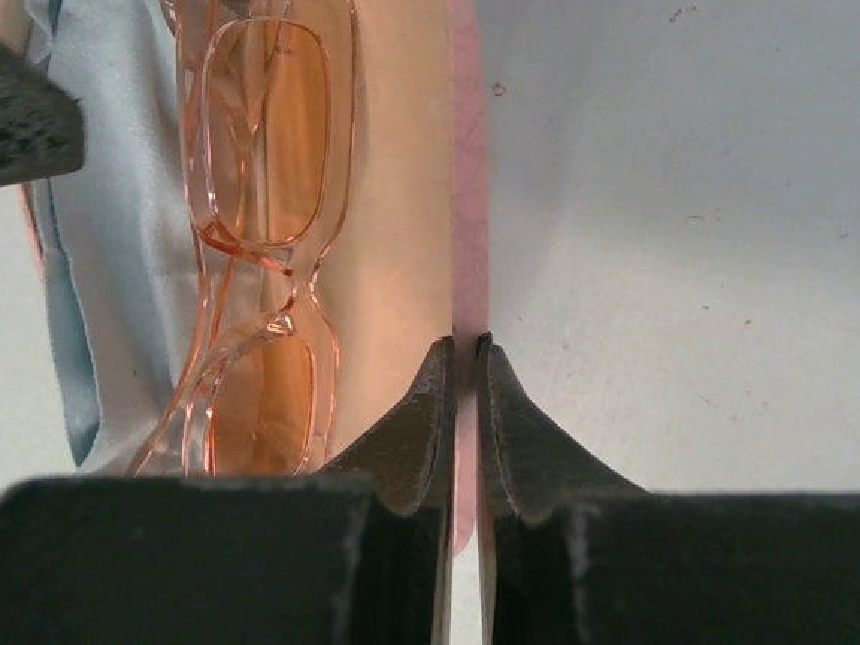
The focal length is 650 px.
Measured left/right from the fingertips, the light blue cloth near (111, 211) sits 8 centimetres to the left.
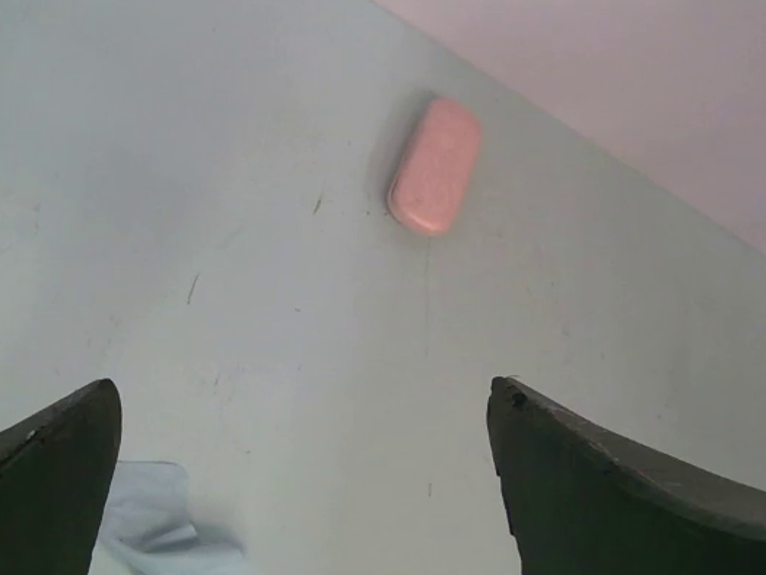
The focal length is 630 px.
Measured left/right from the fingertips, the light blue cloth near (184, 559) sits 8 centimetres to the left.
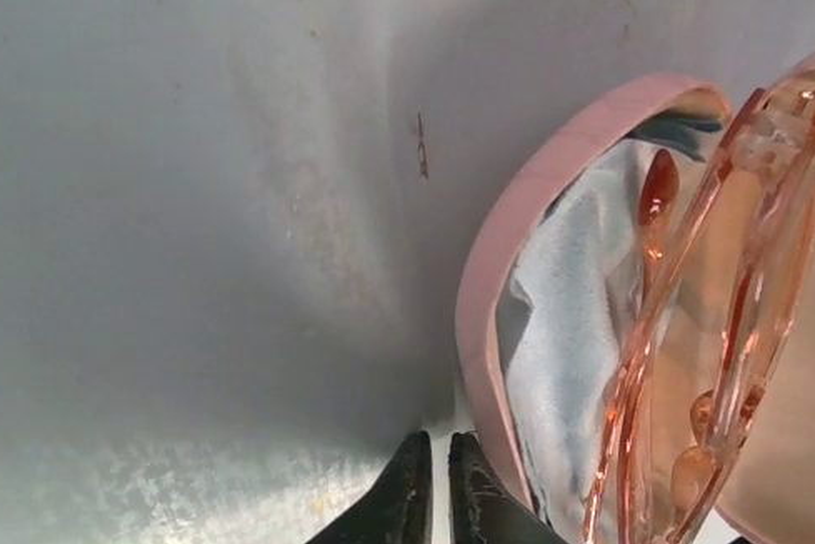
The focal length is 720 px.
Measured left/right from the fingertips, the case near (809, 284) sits 8 centimetres to the right.
